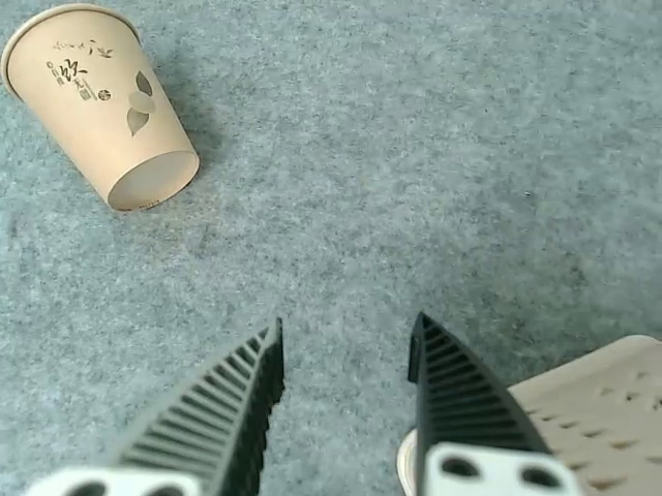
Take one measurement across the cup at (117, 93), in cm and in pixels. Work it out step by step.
Real size ≈ 6.1 cm
Edge pixels: (59, 143), (150, 66)
Apparent size = √((150 − 59)² + (143 − 66)²) = 119 px
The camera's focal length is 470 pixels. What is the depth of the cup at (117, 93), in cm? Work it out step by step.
Depth = focal length × real size ÷ apparent size = 470 × 6.1 ÷ 119 = 24.1 cm
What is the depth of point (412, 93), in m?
0.27
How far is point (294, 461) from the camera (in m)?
0.24
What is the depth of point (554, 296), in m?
0.26
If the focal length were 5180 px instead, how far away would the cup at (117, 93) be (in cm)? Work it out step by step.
Depth = focal length × real size ÷ apparent size = 5180 × 6.1 ÷ 119 = 265.5 cm
